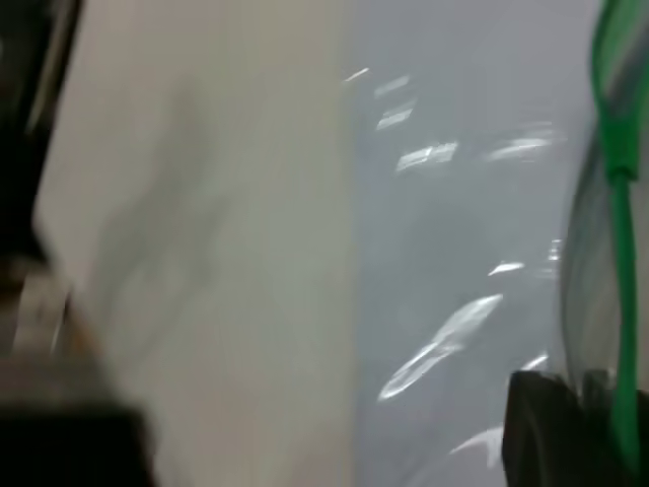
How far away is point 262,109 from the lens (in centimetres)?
37.9

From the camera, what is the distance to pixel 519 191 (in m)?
0.230

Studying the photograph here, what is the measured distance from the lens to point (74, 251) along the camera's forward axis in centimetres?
64.7

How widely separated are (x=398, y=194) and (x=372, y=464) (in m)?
0.123

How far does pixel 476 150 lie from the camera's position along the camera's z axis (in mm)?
246

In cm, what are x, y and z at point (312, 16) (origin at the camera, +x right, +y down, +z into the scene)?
(-0.3, -12.9, 34.6)

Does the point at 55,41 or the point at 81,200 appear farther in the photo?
the point at 55,41

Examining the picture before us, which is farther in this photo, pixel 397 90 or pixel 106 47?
pixel 106 47

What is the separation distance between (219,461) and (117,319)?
0.668 ft

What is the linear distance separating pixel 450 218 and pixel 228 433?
21.0 cm

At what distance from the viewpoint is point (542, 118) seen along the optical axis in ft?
0.740

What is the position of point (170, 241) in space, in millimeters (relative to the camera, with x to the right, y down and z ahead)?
(-112, -5, 468)

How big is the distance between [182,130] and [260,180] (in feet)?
0.417

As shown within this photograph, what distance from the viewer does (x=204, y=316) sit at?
41.7cm

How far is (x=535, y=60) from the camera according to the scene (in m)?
0.228

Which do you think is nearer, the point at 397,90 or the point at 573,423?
the point at 573,423

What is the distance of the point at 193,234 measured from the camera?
44.0 centimetres

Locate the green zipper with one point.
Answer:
(614, 203)
